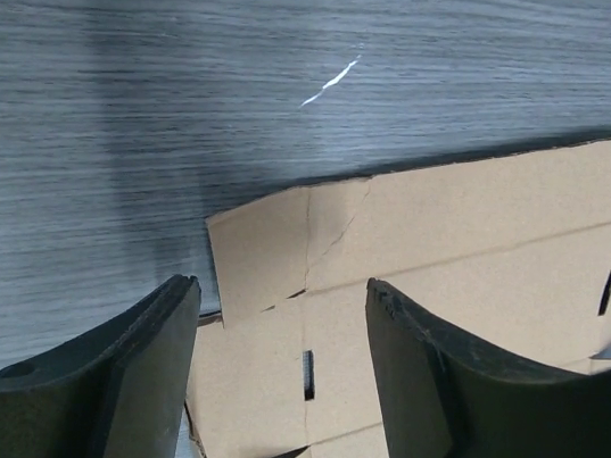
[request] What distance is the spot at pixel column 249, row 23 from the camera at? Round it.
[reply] 13 centimetres
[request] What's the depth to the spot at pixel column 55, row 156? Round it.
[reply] 13 centimetres
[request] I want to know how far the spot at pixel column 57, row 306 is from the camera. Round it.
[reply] 15 centimetres
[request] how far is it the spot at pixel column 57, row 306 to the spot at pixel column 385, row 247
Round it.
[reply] 12 centimetres
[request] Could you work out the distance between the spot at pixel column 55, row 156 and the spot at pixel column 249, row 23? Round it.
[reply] 7 centimetres
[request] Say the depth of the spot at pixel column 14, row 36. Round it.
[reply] 11 centimetres
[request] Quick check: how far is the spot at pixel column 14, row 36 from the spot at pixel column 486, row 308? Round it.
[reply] 21 centimetres
